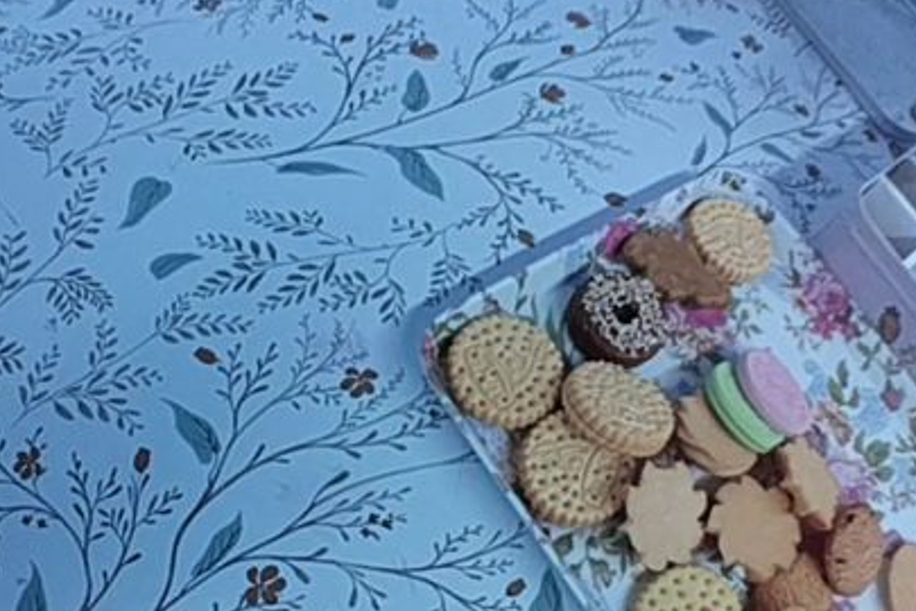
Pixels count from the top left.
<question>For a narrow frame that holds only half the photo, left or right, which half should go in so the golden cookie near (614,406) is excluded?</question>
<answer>Left.</answer>
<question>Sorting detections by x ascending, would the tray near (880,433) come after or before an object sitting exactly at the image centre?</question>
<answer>After.</answer>
